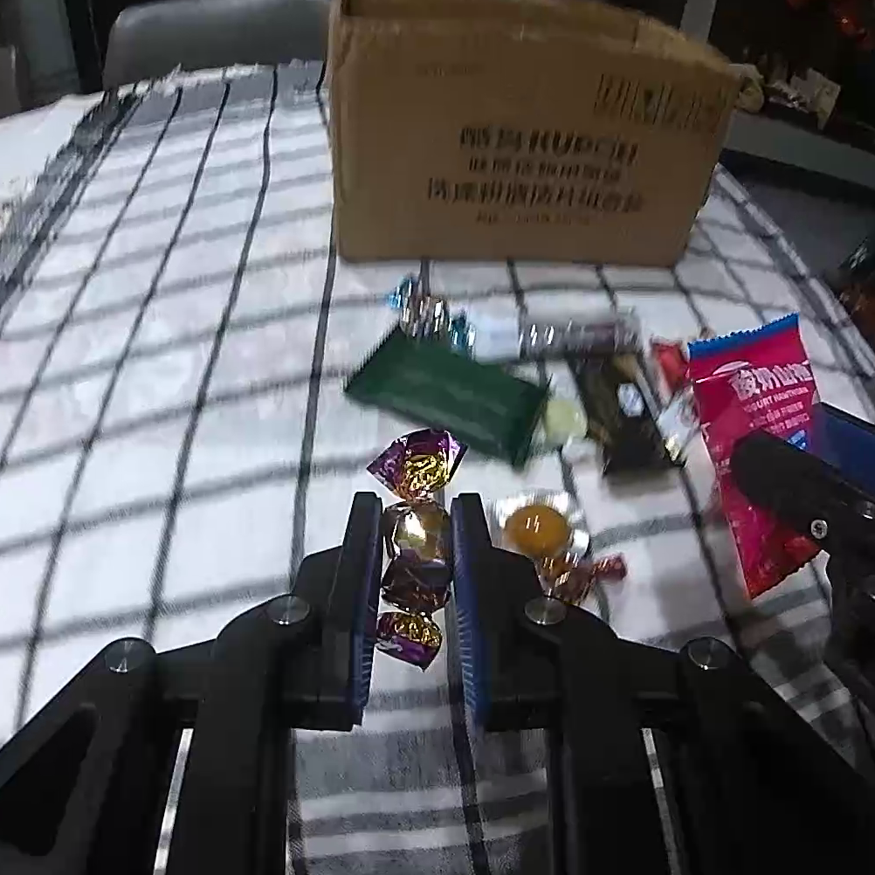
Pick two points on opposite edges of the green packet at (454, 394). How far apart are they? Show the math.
Actual span ≈ 9.1 cm
Endpoints: (365, 357), (537, 429)
Span in the image = √((537 - 365)² + (429 - 357)²) = 186 px
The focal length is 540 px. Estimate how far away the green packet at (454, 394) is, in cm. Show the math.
Distance from the camera = focal length · actual span / span in the image = 540 · 9.1 / 186 = 26.4 cm
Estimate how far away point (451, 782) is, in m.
0.151
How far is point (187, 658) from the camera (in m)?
0.067
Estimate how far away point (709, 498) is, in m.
0.231
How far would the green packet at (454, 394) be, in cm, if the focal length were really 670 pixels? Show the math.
Distance from the camera = focal length · actual span / span in the image = 670 · 9.1 / 186 = 32.8 cm
